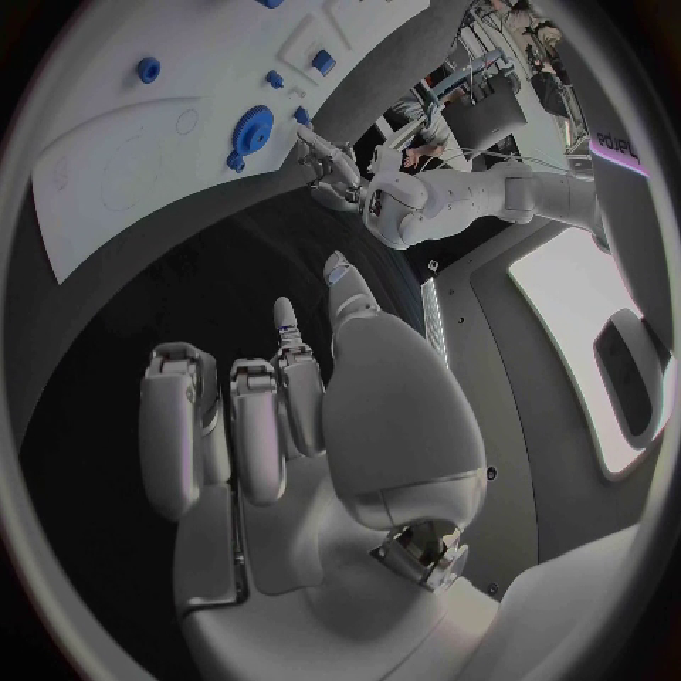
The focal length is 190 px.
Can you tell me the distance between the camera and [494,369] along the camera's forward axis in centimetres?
131.0

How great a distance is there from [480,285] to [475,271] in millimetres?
271

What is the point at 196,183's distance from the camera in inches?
6.82

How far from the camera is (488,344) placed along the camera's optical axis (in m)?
1.463

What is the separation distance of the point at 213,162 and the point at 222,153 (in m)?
0.014

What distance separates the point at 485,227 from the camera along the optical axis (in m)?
2.052

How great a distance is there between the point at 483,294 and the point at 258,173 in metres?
2.356

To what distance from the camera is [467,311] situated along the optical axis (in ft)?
6.054

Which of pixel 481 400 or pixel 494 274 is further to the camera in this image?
pixel 494 274

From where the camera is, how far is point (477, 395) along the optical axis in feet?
4.371

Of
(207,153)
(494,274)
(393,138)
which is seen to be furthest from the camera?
(494,274)

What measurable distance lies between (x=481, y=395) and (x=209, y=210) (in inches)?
73.21

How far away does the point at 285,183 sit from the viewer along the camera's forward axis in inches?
17.44

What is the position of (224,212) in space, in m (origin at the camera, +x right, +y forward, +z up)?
(-0.213, 0.302, 0.198)

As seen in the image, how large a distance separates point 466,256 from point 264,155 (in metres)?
2.999

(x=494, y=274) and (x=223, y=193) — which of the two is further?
(x=494, y=274)

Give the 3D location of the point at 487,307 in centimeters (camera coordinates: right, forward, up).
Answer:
(161.7, 164.9, 28.0)

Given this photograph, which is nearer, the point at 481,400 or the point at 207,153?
the point at 207,153

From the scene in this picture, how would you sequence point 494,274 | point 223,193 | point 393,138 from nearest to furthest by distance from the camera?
point 223,193 < point 393,138 < point 494,274

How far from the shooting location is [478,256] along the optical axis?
6.926 ft

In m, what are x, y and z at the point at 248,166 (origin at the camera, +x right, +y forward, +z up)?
(-0.141, 0.245, 0.227)

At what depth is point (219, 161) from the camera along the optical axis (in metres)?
0.178

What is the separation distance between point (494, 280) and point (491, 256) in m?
0.430
